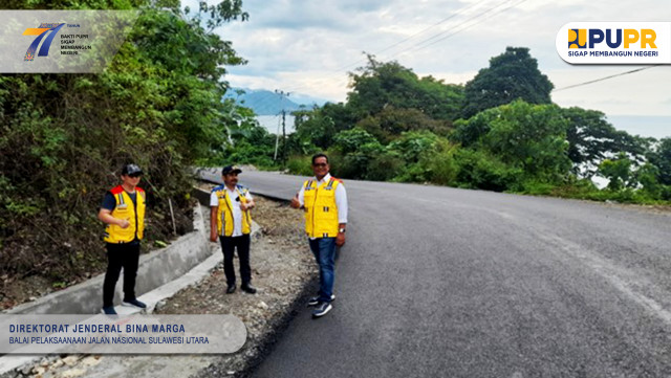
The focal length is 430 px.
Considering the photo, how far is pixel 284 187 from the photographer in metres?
20.1

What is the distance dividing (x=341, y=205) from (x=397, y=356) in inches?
71.7

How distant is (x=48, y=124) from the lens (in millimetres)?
5402

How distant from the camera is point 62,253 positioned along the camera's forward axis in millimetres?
5328

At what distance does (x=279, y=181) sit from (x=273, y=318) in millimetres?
19877

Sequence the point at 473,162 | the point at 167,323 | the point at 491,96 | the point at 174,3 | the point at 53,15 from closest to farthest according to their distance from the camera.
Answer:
the point at 167,323, the point at 53,15, the point at 174,3, the point at 473,162, the point at 491,96

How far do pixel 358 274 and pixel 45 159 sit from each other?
4.32 m

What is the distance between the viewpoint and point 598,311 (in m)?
4.64

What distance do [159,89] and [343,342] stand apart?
5623 mm

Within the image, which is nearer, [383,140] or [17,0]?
[17,0]

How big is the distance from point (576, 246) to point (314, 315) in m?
5.03

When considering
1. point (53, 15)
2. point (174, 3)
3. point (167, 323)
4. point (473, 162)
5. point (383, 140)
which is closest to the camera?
point (167, 323)

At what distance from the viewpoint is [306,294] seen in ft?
18.8

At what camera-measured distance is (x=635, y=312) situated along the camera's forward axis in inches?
179

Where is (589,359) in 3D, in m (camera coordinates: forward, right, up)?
(3.70, 2.18, -1.47)

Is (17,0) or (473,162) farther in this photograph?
(473,162)

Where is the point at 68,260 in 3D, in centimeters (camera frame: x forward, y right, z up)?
(530, -328, -88)

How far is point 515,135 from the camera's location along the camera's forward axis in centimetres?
2127

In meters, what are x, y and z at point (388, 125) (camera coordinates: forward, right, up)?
(39.38, 4.83, 5.83)

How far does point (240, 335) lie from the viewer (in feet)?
14.7

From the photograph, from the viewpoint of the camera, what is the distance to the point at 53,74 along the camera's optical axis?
19.1 ft

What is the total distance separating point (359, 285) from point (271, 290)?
1211mm

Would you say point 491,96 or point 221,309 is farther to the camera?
point 491,96
